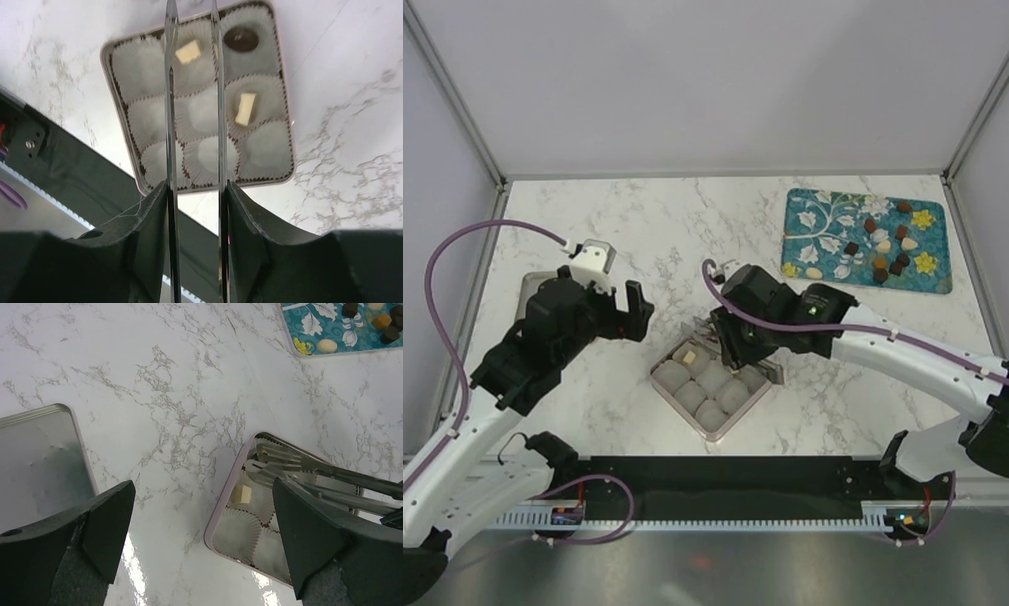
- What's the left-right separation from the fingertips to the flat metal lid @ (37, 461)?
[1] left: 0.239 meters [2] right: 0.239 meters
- [1] left: 0.239 meters
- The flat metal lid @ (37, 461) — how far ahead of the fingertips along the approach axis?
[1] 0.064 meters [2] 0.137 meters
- [2] 0.137 meters
